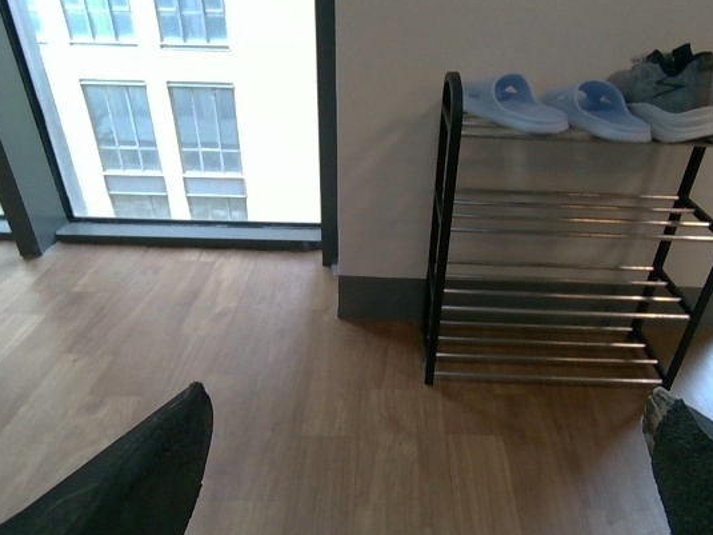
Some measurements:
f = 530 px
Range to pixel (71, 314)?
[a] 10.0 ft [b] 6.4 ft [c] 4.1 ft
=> [c] 4.1 ft
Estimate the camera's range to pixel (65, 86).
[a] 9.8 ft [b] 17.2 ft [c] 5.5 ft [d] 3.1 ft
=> [c] 5.5 ft
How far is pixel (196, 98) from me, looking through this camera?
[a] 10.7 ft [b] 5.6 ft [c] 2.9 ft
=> [b] 5.6 ft
